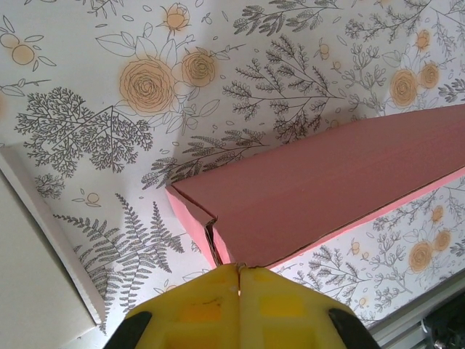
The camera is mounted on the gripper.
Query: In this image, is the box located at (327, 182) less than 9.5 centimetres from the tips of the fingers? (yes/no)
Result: yes
